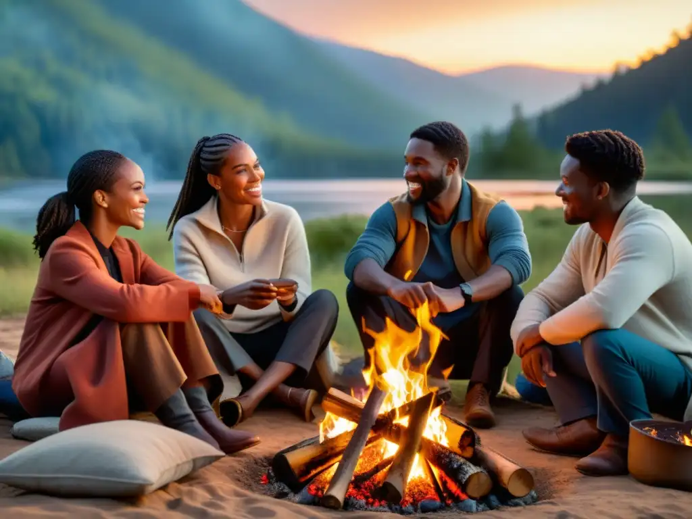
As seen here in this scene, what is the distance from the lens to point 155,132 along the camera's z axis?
1370 cm

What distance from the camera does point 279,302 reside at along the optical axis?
4.50m

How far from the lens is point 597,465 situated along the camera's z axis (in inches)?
137

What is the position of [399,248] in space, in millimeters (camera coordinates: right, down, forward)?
(304, -64, 4738)

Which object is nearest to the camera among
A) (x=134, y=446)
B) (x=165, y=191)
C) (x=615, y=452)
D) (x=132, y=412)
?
(x=134, y=446)

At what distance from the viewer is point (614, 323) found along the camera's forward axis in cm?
349

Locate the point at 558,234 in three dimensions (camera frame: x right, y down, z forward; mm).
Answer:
(3188, -370, 12422)

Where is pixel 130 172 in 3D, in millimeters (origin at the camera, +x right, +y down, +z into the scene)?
(-977, -393, 3748)

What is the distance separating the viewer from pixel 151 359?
3477mm

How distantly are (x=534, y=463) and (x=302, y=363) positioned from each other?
1335 millimetres

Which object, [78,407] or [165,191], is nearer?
[78,407]

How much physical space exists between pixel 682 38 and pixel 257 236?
1100 centimetres

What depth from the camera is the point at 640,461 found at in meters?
3.29

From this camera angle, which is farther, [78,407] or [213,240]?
[213,240]

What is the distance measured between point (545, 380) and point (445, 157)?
1.34 meters

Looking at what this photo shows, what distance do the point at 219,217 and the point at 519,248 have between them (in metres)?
1.69

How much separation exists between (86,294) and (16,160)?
11.3 metres

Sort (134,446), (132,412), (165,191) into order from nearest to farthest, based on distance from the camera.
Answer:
(134,446), (132,412), (165,191)

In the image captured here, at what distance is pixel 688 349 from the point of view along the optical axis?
366 cm

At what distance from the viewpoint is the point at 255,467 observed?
11.9 ft

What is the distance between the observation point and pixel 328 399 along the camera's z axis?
11.9 ft

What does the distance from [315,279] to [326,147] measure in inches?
132

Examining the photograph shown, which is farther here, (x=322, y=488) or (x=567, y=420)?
(x=567, y=420)
